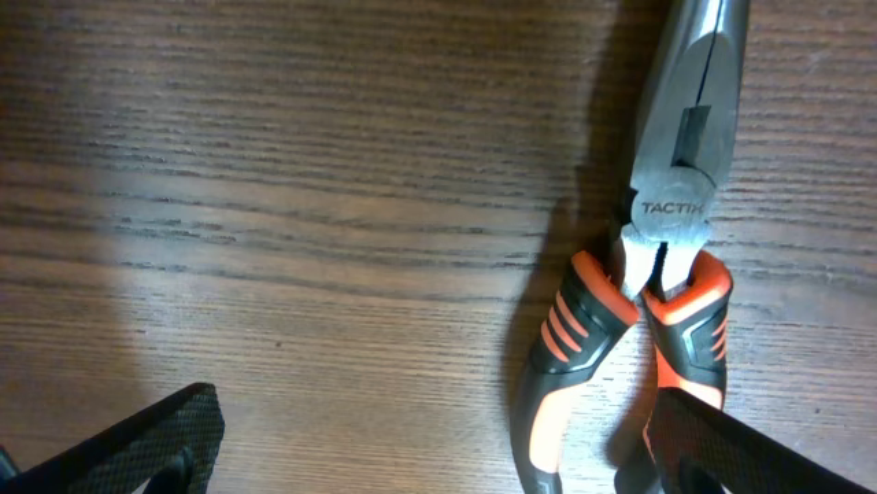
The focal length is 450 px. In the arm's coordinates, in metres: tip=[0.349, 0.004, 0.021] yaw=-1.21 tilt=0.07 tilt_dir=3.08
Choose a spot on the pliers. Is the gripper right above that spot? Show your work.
Pliers: at (659, 266)
Going straight down, the gripper lands at: (437, 320)
Error right in the image ~ 0.048 m
Error up in the image ~ 0.026 m
Image right, in the arm's axes = (cos(yaw), sin(yaw)) = (cos(-1.21), sin(-1.21)) = (0.353, -0.936)
Image up, in the arm's axes = (-sin(yaw), cos(yaw)) = (0.936, 0.353)
Move = error right * image right + error up * image up = 0.048 * (0.353, -0.936) + 0.026 * (0.936, 0.353) = (0.041, -0.036) m
Target = tip + move = (0.349, 0.004) + (0.041, -0.036) = (0.390, -0.032) m
Length of the move = sqrt(0.041**2 + (-0.036)**2) = 0.055 m
Lined up (within 0.02 m)? 0.055 >= 0.02, so no
